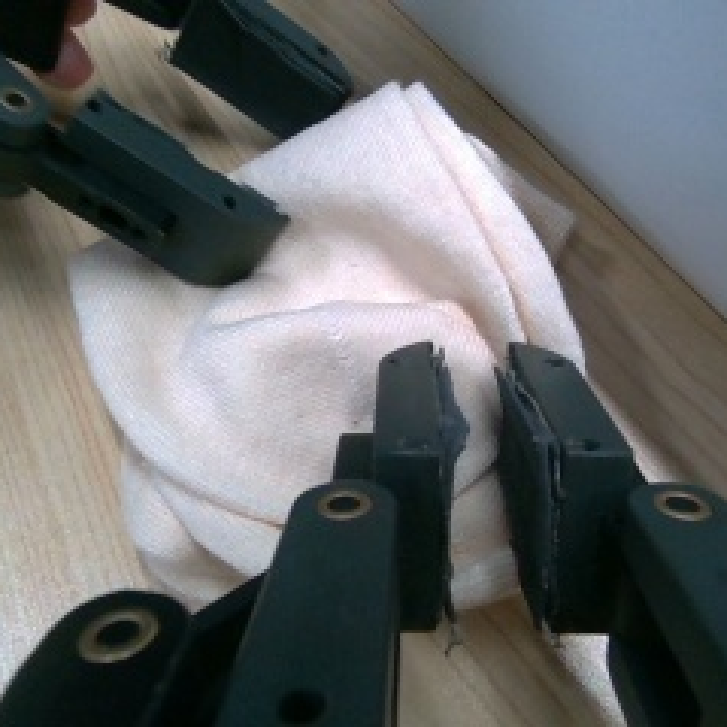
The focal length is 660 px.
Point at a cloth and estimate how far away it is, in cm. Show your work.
Position in the image: (407, 262)
Edge pixels: (92, 370), (575, 336)
Apparent size = √((575 - 92)² + (370 - 336)²) = 484 px
True size ≈ 8.1 cm
Depth = focal length · true size / apparent size = 660 · 8.1 / 484 = 11.0 cm
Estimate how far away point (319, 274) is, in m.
0.114
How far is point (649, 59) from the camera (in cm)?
10.5
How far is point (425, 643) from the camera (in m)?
0.102
